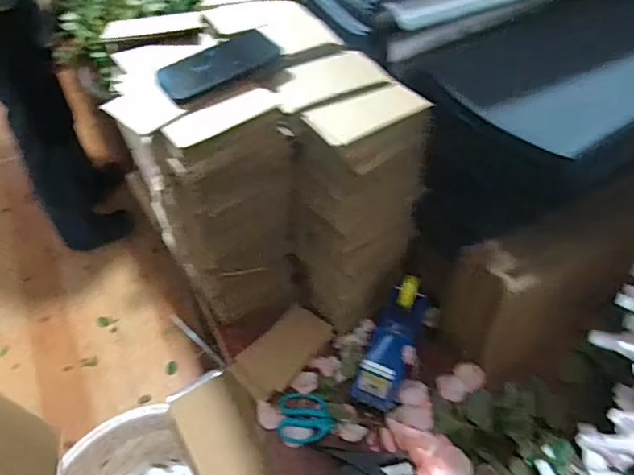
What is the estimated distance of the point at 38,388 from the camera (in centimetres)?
172.6

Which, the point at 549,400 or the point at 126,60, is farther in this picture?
the point at 549,400

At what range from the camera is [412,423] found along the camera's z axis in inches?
28.22

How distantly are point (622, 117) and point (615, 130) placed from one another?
34 mm

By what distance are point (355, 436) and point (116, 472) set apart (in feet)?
2.940

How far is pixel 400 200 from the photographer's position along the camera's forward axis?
27.11 inches

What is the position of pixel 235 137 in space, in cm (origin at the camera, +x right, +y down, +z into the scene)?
(-9.9, -12.2, 57.7)

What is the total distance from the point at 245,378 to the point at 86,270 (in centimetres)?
167.4

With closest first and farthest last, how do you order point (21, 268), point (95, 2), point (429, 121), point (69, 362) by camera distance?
point (429, 121)
point (95, 2)
point (69, 362)
point (21, 268)

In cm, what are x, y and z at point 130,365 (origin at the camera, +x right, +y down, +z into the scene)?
(-72.7, 50.0, 181.5)

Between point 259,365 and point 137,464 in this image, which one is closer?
point 259,365

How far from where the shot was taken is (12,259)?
1971mm

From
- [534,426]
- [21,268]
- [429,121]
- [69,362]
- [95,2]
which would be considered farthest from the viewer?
[21,268]

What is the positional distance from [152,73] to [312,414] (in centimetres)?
53.8

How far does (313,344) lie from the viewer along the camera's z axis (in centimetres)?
78.3

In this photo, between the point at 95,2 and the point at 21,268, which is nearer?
the point at 95,2

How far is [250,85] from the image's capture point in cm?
62.0

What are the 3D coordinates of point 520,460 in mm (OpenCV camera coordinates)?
(276, 306, 677)

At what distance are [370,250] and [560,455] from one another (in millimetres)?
366

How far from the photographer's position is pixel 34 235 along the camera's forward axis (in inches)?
78.84

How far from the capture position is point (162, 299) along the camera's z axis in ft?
6.290

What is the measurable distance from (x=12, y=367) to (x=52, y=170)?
2.572ft

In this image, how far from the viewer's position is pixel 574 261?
74.3 cm
